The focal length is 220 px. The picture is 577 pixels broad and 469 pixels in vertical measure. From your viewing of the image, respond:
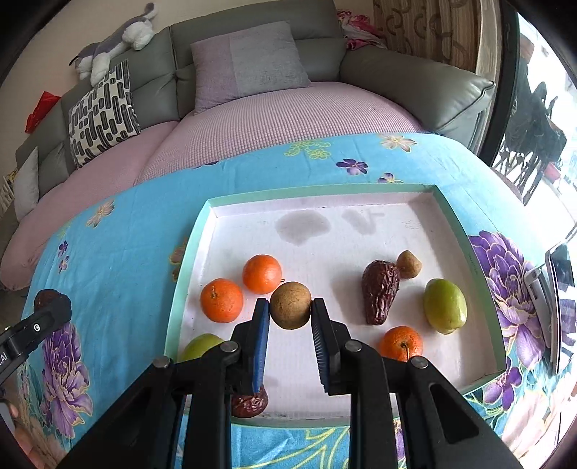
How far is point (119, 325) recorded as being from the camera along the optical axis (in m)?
0.196

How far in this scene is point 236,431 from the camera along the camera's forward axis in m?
0.131

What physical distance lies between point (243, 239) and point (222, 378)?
195 millimetres

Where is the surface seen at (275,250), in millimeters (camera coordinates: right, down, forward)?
(-13, 3, 232)

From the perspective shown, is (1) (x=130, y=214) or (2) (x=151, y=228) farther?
(1) (x=130, y=214)

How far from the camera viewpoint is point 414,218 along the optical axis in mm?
236

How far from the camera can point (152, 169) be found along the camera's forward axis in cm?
43.7

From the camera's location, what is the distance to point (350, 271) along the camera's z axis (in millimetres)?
206

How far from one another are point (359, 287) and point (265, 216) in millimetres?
137

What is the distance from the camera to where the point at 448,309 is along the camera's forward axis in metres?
0.137

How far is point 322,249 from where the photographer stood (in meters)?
0.226

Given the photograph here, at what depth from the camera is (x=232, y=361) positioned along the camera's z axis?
0.236 ft

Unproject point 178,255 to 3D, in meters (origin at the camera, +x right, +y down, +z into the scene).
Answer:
(-0.133, 0.010, 0.248)

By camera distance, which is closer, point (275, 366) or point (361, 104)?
point (275, 366)

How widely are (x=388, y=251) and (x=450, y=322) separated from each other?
101 mm

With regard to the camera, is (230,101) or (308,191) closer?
(308,191)

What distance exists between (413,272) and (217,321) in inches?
7.10

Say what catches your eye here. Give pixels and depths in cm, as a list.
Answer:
- date [251,402]: 12.4 cm
- white tray [317,197]: 25.2 cm
- small brown fruit [409,264]: 18.0 cm
- round brown fruit [290,305]: 11.1 cm
- green fruit [445,306]: 14.0 cm
